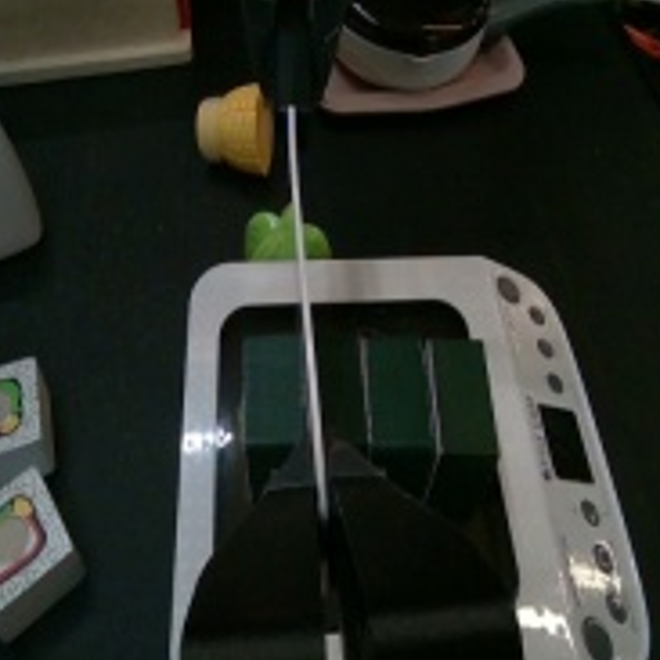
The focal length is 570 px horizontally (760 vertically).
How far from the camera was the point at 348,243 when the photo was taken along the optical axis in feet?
1.024

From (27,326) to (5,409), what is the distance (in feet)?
0.175

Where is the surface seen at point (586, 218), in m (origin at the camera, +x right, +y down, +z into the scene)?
(0.146, -0.047, 0.330)

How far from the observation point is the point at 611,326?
29.3 centimetres

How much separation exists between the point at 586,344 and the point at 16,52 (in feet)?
1.175

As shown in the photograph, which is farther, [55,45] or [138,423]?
[55,45]

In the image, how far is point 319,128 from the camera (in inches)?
13.94

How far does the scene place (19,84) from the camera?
0.357 meters

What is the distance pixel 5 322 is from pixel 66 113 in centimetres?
12.3

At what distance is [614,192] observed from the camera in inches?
13.41

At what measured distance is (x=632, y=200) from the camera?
0.339 metres

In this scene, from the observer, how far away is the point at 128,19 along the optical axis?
1.177 feet

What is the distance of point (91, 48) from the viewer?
14.29 inches

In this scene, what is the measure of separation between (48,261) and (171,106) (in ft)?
0.363

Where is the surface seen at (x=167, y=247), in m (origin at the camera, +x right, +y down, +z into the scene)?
(-0.086, -0.033, 0.299)
